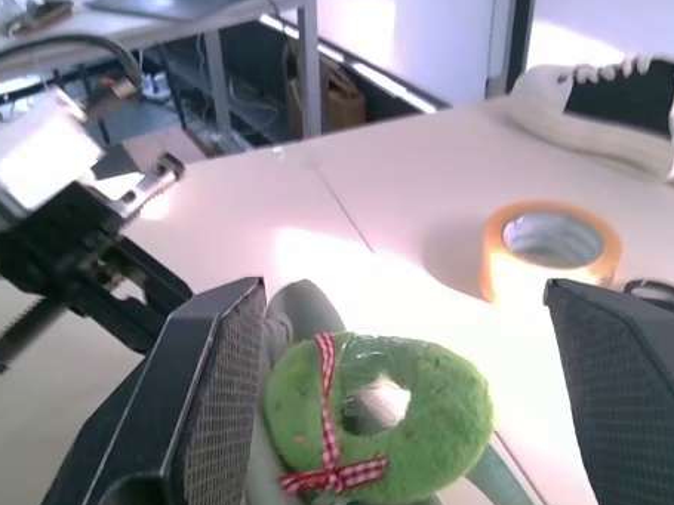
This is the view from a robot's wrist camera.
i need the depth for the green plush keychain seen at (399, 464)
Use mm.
174 mm or so.
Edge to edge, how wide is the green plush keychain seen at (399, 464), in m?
0.073 m wide.
